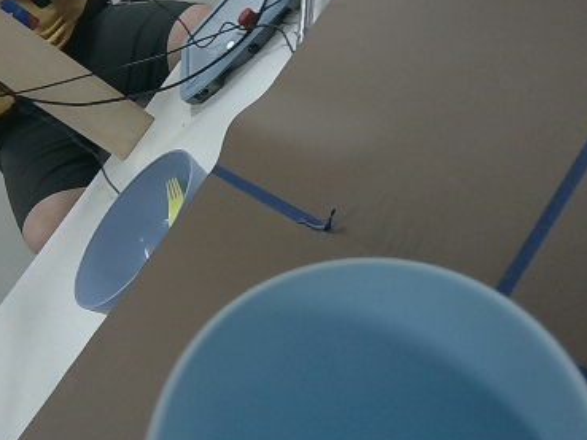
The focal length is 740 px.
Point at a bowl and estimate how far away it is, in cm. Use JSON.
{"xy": [136, 224], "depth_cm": 86.8}
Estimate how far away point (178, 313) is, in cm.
59.2
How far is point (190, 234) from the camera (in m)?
0.662
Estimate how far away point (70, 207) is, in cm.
135.2
